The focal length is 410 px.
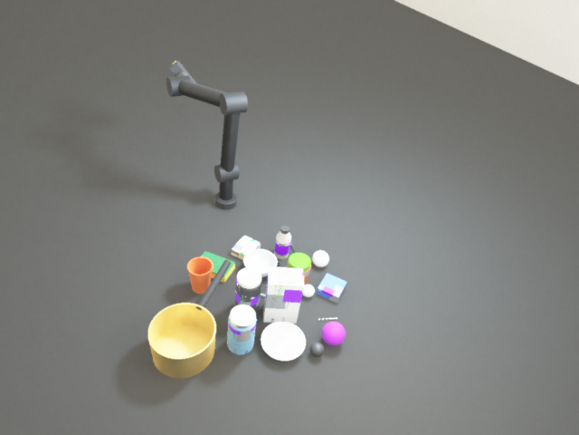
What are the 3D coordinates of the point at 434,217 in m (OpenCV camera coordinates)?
(0.619, -0.002, 1.741)

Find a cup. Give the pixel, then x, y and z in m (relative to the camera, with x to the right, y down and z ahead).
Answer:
(200, 268), at (-0.280, 0.161, 1.282)

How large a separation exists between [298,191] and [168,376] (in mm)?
947

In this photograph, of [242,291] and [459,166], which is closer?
[242,291]

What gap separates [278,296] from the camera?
1.148 metres

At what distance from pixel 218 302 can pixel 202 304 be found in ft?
0.441

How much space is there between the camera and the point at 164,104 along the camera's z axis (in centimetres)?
224.9

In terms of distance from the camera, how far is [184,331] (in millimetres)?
1158

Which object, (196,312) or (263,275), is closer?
(196,312)

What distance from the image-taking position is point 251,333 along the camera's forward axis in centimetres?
108.3

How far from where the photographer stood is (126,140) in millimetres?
1918

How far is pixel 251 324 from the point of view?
106.1 cm

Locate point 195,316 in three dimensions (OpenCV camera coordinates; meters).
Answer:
(-0.264, 0.279, 1.150)

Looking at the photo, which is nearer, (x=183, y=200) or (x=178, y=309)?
(x=178, y=309)

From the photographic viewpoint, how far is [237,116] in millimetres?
1353

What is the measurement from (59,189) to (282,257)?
91.3 centimetres

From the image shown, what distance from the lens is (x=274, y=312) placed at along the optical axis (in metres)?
1.191

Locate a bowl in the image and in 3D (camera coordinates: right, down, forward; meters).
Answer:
(260, 261), at (-0.101, 0.150, 1.400)

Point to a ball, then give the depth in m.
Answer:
(333,333), 1.146 m

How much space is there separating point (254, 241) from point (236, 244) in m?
0.066

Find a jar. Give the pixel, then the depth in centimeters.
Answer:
[241,329], 105.3 centimeters
